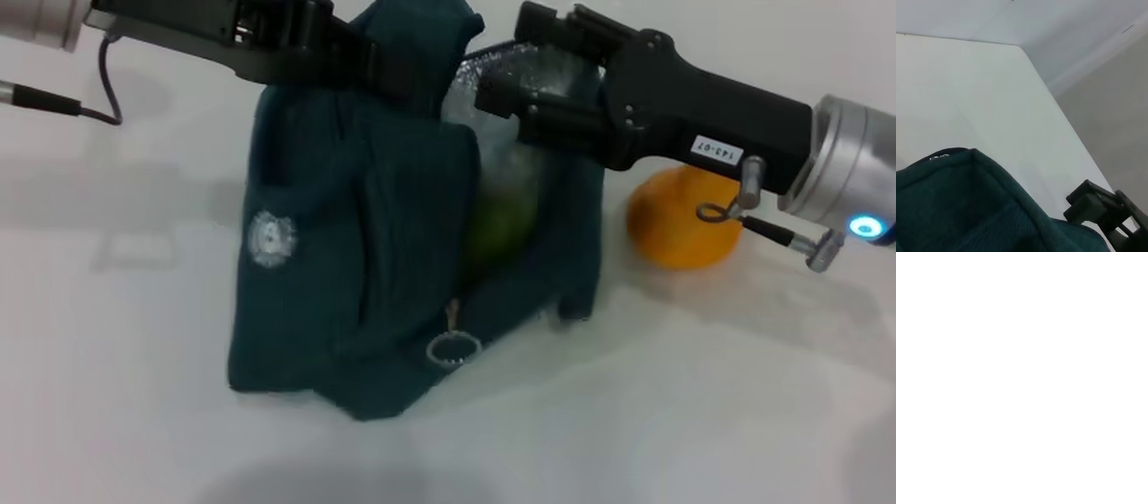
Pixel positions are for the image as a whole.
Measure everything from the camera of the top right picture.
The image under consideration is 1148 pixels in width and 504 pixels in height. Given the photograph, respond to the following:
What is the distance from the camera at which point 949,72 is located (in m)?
0.619

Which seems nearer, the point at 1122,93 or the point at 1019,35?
the point at 1019,35

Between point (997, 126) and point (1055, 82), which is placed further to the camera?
point (1055, 82)

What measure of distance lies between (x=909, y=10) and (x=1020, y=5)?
0.230 metres

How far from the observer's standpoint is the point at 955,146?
53.7cm

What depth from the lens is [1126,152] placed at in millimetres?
1542

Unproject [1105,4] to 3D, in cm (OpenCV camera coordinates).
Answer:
(18.1, -26.8, 93.2)

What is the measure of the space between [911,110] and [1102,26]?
0.720m

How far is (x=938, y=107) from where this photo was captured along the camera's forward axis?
21.62 inches

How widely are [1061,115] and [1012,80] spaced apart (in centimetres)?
15.5

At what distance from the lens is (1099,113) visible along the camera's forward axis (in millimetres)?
1543

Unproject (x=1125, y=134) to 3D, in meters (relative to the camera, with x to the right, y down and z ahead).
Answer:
(0.371, 0.029, 1.528)

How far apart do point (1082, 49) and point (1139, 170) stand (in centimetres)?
56.9

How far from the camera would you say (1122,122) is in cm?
152.2

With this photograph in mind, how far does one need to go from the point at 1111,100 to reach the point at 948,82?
1.012 m

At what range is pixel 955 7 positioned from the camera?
1.903ft

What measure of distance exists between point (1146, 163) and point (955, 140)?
3.697ft

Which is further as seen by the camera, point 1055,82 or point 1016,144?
point 1055,82

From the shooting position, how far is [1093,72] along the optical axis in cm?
151.6

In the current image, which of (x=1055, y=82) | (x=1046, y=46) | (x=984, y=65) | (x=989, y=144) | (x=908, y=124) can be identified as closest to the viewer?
(x=908, y=124)

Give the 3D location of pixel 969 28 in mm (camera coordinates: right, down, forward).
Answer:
(-85, -160, 672)

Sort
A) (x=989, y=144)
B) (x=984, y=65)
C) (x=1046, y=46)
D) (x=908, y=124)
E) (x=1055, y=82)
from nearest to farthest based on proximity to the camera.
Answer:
(x=908, y=124) < (x=989, y=144) < (x=984, y=65) < (x=1046, y=46) < (x=1055, y=82)

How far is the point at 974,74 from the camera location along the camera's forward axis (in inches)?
26.59
